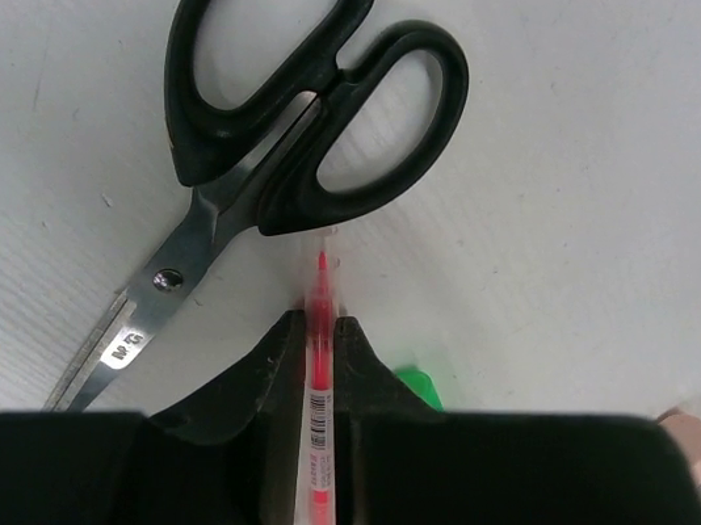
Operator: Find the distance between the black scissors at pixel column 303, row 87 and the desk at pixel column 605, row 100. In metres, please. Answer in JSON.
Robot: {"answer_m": 0.080}
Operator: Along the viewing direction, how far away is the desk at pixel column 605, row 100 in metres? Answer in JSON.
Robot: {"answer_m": 0.134}
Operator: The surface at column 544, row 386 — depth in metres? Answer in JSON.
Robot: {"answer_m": 0.191}
